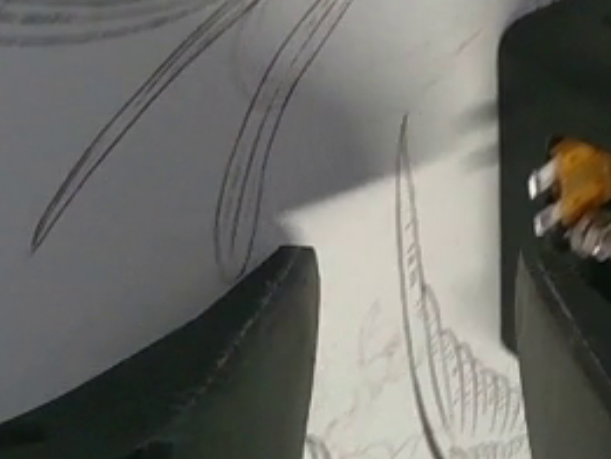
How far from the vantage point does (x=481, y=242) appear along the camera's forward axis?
18.6 cm

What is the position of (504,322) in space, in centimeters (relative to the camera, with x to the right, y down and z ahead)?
(4.4, 2.0, 20.1)

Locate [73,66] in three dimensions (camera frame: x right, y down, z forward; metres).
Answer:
(-0.028, -0.020, 0.117)

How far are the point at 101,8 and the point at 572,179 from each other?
91 millimetres

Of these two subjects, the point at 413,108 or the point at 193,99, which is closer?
the point at 193,99

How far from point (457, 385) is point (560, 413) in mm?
109

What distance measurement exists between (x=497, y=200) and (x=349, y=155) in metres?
0.044

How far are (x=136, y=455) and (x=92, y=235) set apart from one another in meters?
0.064

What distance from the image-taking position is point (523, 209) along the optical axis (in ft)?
0.569

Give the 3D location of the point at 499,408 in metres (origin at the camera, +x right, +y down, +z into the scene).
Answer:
(0.047, 0.043, 0.219)

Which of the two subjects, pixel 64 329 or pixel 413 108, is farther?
pixel 413 108

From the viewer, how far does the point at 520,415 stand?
0.748 ft

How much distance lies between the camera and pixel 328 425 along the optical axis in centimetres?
18.1

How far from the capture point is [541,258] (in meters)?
0.132

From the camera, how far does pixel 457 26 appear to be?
0.504 ft

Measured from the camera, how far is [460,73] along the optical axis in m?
0.159

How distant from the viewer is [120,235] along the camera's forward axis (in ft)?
0.435

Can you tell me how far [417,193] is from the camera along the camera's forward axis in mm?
167

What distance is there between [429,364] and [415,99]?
0.207 feet
